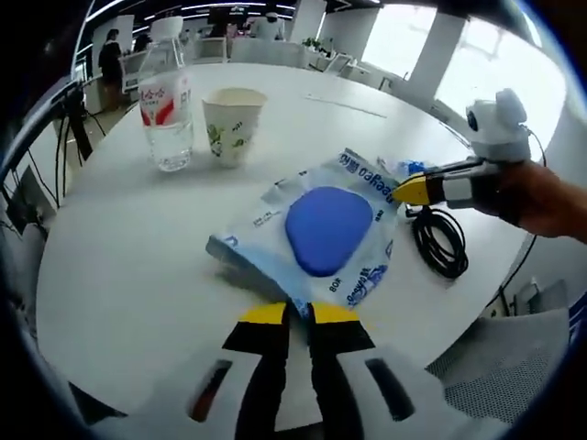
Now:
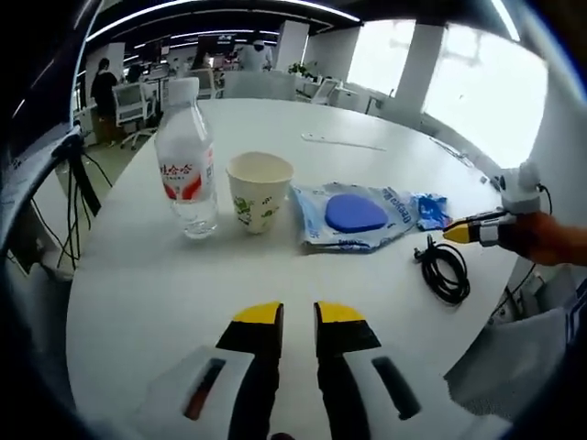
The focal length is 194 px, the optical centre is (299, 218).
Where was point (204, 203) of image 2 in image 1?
[177, 130]
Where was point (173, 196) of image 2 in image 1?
[148, 122]
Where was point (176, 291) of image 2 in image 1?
[137, 219]
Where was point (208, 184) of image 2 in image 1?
[182, 110]
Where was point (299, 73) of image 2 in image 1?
[312, 47]
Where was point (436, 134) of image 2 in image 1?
[446, 121]
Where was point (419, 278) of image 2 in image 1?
[410, 241]
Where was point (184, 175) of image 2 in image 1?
[158, 99]
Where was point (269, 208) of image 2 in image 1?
[240, 137]
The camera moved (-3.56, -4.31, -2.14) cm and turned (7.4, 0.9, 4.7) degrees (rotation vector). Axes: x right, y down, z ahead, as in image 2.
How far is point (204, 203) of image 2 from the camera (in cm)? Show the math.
Match in image 1: (177, 130)
Lens distortion: too large to triangulate
Estimated depth ~ 18.0 cm
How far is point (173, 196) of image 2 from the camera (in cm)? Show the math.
Match in image 1: (148, 122)
Lens distortion: too large to triangulate
Estimated depth ~ 16.0 cm
